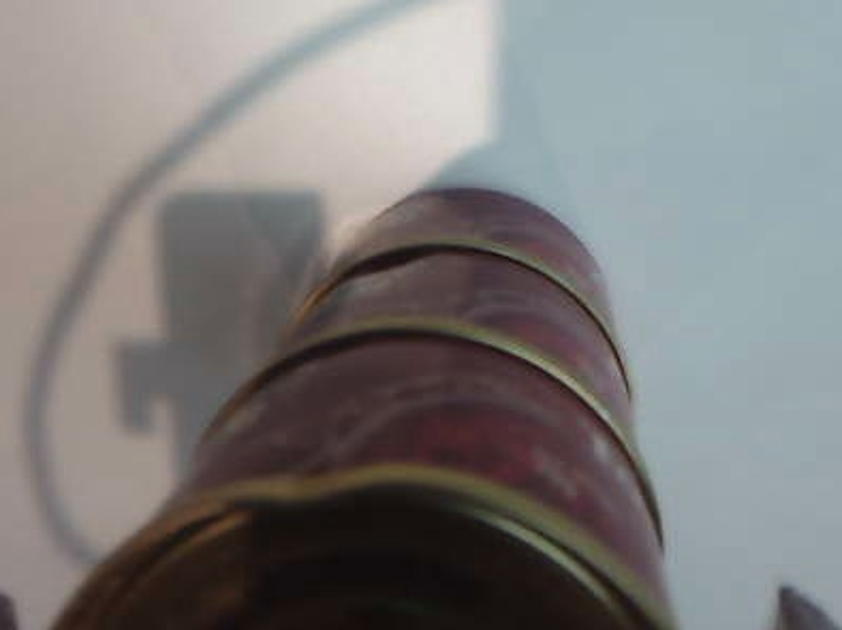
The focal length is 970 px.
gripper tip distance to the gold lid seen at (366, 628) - 2 centimeters
